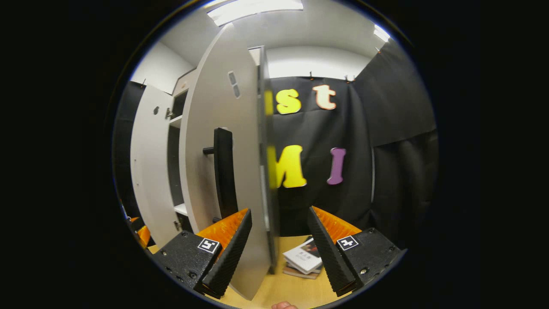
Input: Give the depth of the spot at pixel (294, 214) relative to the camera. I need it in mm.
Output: about 860 mm
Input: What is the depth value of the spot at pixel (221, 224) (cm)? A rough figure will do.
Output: about 10 cm
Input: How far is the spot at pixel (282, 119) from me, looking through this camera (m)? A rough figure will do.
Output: about 0.82 m
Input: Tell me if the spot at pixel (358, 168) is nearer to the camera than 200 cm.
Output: yes
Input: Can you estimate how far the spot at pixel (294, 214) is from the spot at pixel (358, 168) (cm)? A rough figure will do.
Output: about 62 cm
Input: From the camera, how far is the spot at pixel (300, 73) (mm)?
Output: about 794 mm
